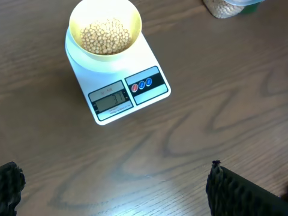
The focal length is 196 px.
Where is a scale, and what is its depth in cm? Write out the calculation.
Position in the image: (125, 92)
Opposite edges: (78, 80), (150, 48)
Span in pixels = sqrt((150 - 78)^2 + (80 - 48)^2) = 79 px
Actual span: about 14.9 cm
Distance = focal length * actual span / span in pixels = 196 * 14.9 / 79 = 37.0 cm
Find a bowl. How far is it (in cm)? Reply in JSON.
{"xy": [105, 30], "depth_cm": 35.5}
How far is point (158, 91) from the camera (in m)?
0.360
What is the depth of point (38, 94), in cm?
37.1
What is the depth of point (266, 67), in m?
0.396
